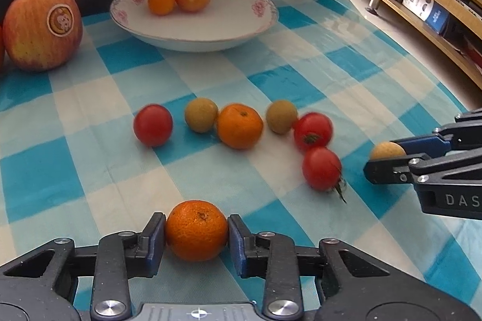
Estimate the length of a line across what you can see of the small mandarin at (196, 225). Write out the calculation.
Physical size ≈ 3.1 cm
Edge pixels: (196, 200), (196, 261)
Size in the image = 261 - 200 = 61 px
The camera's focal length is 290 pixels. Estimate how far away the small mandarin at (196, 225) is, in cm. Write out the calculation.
Depth = focal length · physical size / size in the image = 290 · 3.1 / 61 = 14.7 cm
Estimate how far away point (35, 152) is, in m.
0.191
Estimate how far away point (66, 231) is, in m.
0.159
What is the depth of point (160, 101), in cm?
23.6
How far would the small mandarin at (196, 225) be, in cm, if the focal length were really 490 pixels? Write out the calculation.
Depth = focal length · physical size / size in the image = 490 · 3.1 / 61 = 24.9 cm
